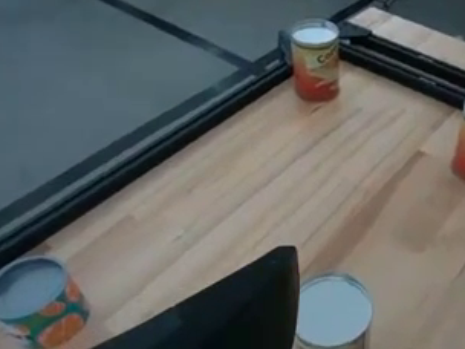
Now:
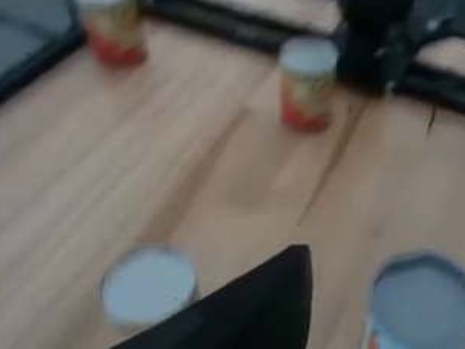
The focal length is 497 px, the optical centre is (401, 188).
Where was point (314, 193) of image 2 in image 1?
out of view
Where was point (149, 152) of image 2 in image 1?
[331, 180]
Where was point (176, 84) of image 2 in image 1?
[360, 121]
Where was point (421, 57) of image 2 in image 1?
out of view
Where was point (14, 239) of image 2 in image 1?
[215, 242]
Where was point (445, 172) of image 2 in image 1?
out of view
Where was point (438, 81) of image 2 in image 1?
out of view
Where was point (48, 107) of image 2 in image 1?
[254, 130]
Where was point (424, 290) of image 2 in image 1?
out of view
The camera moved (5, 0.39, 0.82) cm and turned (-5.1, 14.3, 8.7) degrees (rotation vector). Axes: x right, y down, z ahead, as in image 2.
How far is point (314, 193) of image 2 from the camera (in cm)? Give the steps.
Same point in image 1: out of view, so can't triangulate
Depth by eye ≈ 58.3 cm
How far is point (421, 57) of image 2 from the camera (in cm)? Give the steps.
Same point in image 1: out of view, so can't triangulate
Depth by eye ≈ 80.1 cm
